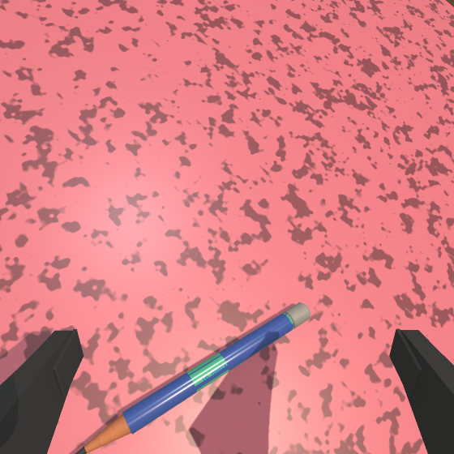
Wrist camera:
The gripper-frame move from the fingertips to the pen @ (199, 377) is 1 cm to the left, 4 cm down and 2 cm forward.
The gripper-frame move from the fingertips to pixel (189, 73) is 3 cm to the left, 6 cm up and 16 cm forward.
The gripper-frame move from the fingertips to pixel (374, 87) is 10 cm to the right, 5 cm up and 20 cm forward.
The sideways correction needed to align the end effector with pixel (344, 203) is 7 cm to the right.
